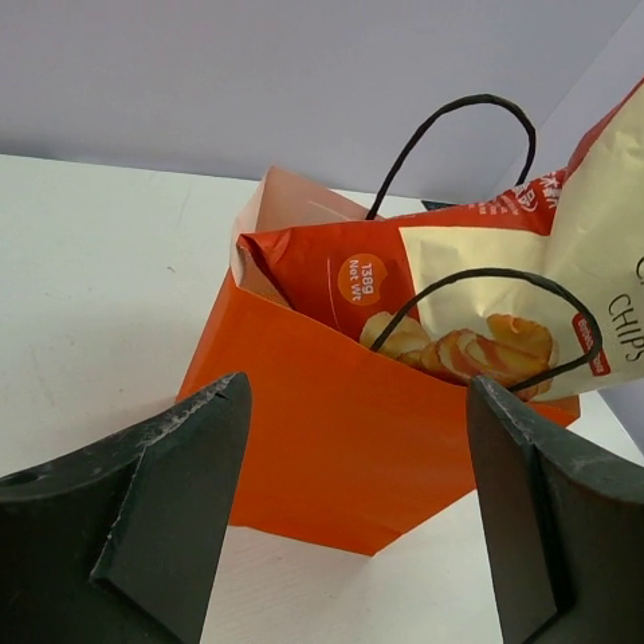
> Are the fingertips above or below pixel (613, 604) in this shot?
above
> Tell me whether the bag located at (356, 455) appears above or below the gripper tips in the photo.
below
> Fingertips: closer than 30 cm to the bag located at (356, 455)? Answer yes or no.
yes
